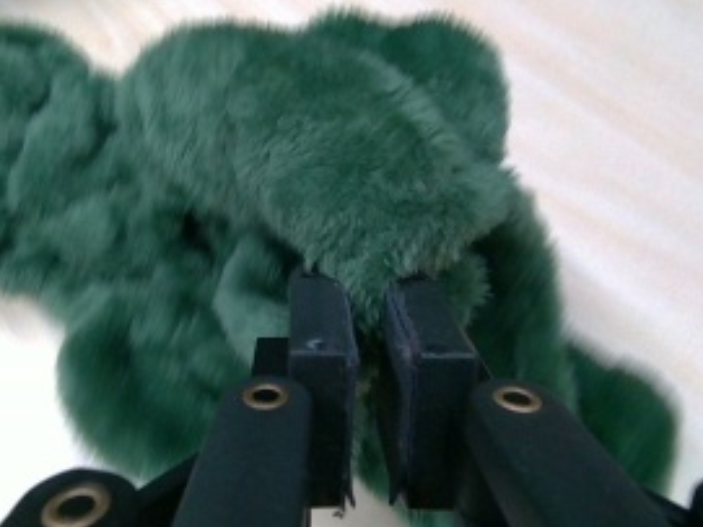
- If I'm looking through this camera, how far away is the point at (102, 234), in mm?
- 179 mm
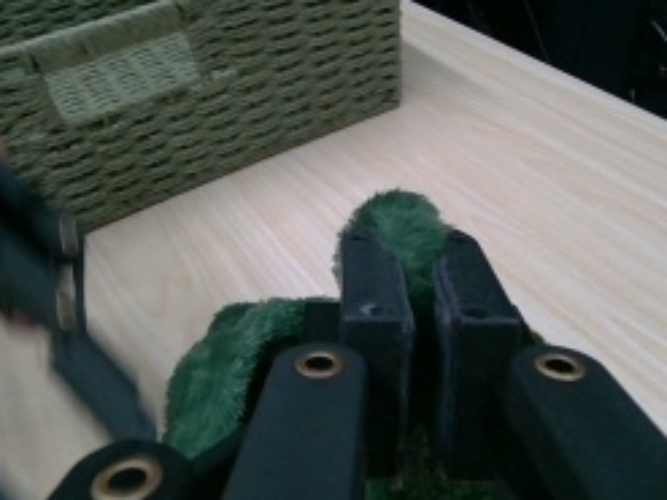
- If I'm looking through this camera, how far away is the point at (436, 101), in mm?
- 450 mm
